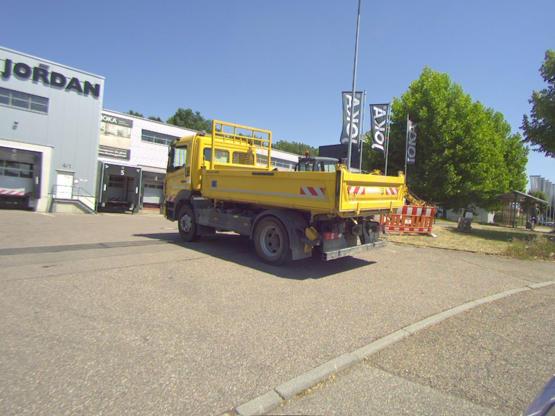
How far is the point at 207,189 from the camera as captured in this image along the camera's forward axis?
8290 millimetres

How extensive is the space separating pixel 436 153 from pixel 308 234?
19320mm

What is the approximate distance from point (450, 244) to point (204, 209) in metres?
7.10

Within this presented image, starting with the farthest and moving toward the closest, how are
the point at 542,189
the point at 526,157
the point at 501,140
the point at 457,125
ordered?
the point at 542,189, the point at 526,157, the point at 501,140, the point at 457,125

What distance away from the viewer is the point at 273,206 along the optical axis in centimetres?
767

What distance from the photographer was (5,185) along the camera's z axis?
26111 mm

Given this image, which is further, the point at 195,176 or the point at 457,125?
the point at 457,125

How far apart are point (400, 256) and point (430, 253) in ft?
3.62

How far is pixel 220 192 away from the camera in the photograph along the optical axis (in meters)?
7.94

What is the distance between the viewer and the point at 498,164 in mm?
26546

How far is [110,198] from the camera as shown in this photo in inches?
1297

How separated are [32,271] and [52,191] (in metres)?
26.3

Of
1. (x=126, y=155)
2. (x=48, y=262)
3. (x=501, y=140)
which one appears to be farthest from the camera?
(x=126, y=155)

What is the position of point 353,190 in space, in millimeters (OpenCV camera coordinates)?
(1339, -291, 5975)

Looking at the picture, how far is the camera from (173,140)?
9.77 meters

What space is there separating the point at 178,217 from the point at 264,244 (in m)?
3.62

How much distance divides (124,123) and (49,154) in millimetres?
9498

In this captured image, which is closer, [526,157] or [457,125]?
[457,125]

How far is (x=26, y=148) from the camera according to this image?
1025 inches

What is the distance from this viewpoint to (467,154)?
77.7ft

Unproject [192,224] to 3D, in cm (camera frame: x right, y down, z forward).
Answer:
(-218, 41, 895)

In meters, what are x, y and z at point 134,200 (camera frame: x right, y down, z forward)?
(-13.64, -0.73, 33.30)

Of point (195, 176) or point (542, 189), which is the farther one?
point (542, 189)
